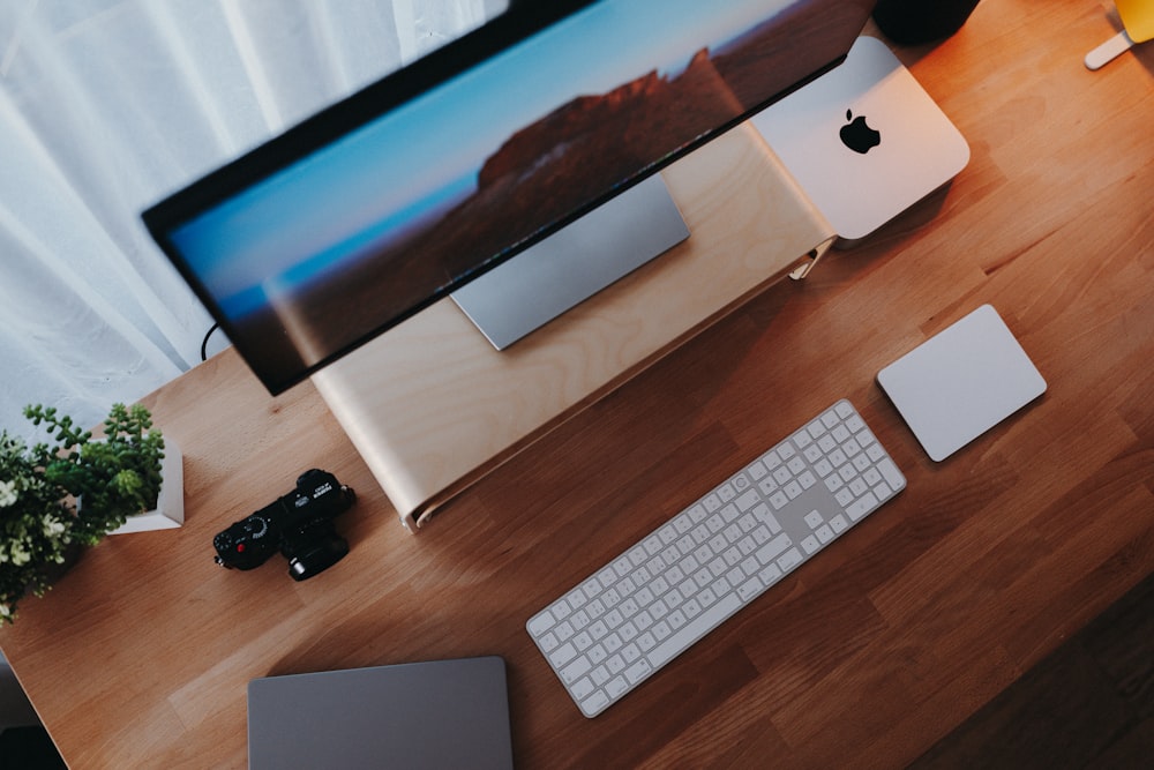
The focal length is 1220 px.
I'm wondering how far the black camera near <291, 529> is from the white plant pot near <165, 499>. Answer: About 0.12 metres apart.
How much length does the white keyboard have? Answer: Approximately 0.41 metres.
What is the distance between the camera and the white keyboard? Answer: Close to 1.27 metres.
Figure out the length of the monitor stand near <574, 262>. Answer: I'd say 0.23 metres.
